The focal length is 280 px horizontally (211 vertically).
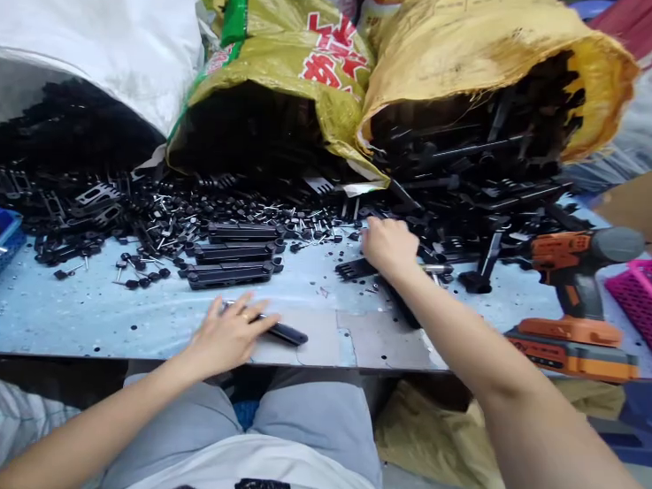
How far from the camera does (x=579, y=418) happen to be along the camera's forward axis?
282 mm

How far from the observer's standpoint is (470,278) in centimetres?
56.4

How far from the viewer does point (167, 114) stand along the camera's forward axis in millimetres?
503

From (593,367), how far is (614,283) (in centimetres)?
37.0

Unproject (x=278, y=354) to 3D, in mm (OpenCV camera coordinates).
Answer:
(-68, 213, 384)

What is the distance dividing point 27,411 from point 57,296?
0.856 feet

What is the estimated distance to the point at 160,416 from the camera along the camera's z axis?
31.6cm

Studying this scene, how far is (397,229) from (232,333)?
0.31 meters

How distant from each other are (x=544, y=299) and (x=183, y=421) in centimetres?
67.5

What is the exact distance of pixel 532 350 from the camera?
0.45m

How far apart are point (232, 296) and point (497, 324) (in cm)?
44.1

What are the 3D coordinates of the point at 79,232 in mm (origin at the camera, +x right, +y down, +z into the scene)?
(-429, -32, 407)

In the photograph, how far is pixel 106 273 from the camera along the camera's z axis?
0.39 metres

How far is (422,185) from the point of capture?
60.8 centimetres

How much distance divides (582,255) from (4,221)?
829mm

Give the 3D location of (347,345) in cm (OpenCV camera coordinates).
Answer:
(3.0, 20.5, 42.9)

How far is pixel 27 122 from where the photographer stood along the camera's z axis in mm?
478

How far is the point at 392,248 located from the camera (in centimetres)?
43.3
